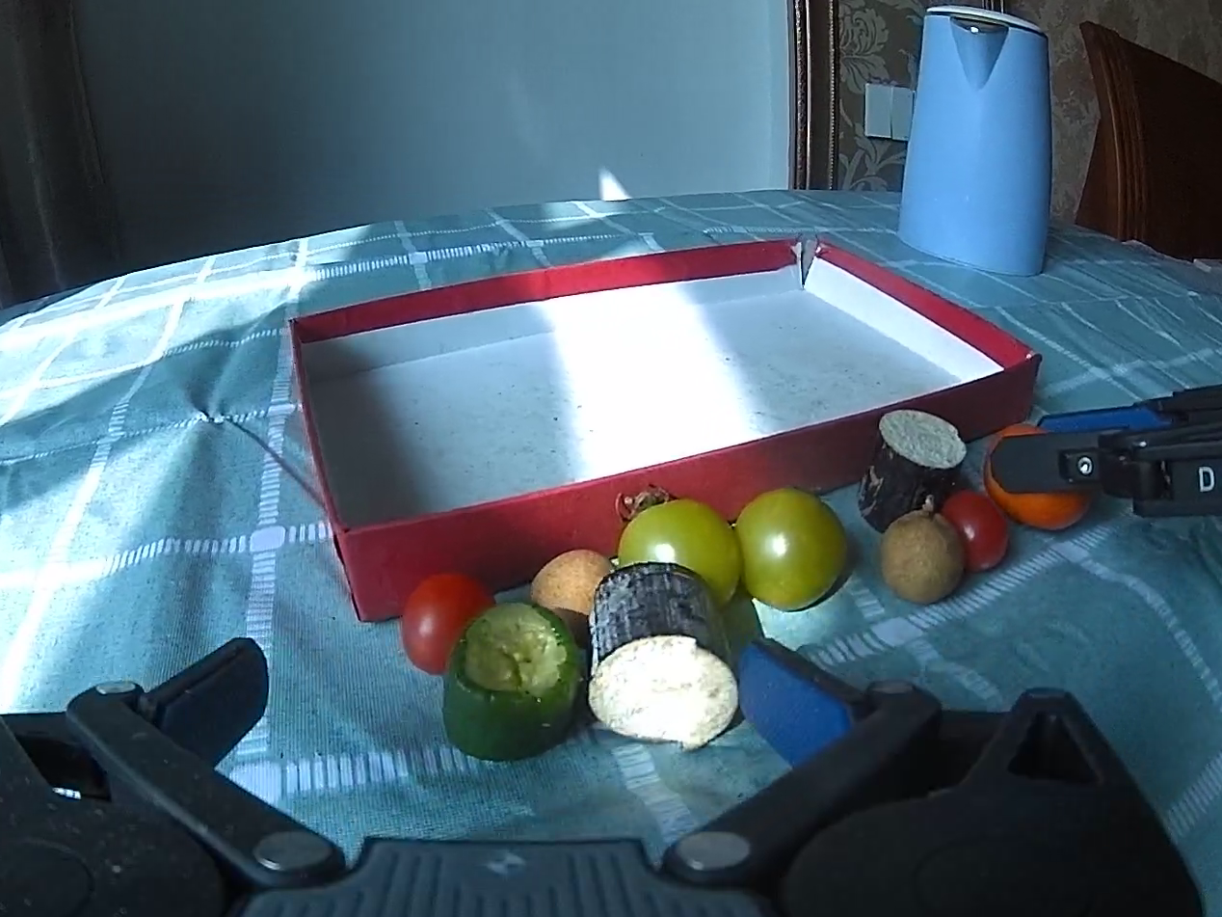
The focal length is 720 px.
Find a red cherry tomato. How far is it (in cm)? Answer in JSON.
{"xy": [446, 601], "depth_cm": 18.0}
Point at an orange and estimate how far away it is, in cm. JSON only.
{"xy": [1056, 509], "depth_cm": 19.2}
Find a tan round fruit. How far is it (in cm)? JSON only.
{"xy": [917, 557], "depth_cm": 18.6}
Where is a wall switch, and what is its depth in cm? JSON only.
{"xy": [880, 96], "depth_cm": 91.2}
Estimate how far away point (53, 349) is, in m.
0.439
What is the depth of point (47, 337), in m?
0.463
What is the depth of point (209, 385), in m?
0.356
